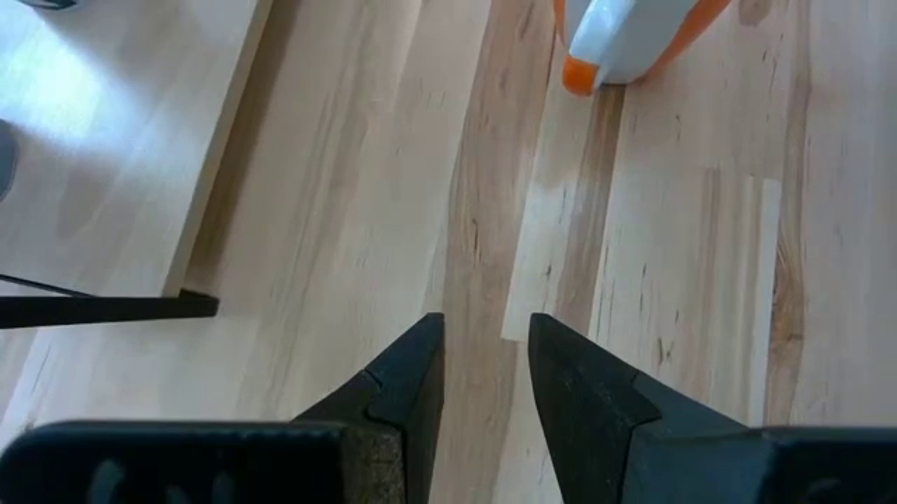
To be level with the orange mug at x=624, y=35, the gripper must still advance 10 cm.
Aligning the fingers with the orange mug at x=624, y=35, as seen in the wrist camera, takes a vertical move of 8 cm up.
